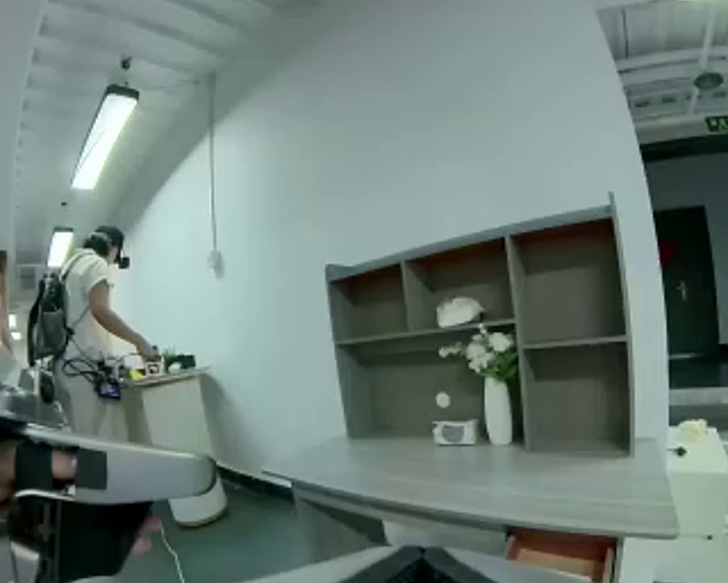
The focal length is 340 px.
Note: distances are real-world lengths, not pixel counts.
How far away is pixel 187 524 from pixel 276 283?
1.280 meters

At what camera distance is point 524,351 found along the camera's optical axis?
29.73 inches

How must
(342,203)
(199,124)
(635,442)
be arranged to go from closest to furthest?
(635,442) < (342,203) < (199,124)

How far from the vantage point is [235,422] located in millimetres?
1874

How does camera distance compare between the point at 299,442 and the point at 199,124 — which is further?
the point at 199,124

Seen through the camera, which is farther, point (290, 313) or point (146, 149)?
point (146, 149)

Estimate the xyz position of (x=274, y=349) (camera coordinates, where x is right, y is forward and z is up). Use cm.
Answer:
(-42.2, 160.5, -25.8)

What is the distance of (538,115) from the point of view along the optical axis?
876 mm

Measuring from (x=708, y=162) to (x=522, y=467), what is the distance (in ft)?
13.872

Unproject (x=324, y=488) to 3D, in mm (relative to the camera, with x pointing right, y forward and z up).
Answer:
(-109, 731, -456)

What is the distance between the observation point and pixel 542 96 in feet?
2.857

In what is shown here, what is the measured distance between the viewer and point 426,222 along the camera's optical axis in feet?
3.574

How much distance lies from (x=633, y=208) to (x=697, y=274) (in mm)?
3439

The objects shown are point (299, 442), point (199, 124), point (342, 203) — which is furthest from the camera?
point (199, 124)

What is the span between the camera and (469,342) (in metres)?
0.890

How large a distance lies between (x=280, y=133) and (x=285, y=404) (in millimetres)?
1247

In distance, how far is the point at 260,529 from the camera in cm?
133.9

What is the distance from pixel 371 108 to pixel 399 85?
12.9 centimetres

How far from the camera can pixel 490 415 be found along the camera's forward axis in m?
0.833

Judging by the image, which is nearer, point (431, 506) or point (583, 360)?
point (431, 506)

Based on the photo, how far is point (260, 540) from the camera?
123.7cm

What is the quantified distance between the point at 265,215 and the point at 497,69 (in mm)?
1138

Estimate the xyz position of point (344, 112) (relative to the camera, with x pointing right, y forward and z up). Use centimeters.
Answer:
(-8.9, 136.7, 70.2)
